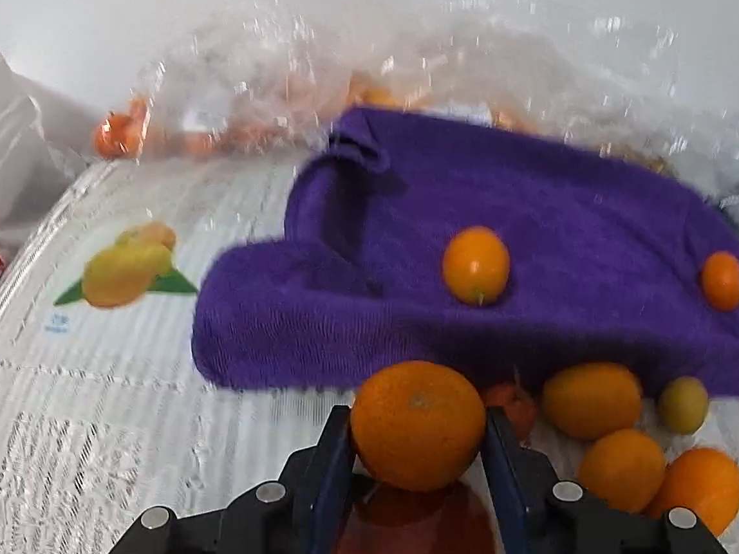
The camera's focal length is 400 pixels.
* **object width the bigger orange at pixel (418, 417):** 1.4 in
* **the bigger orange at pixel (418, 417) depth (from camera):** 4.1 in
* **viewer distance to the smaller orange at pixel (475, 263):** 6.7 in
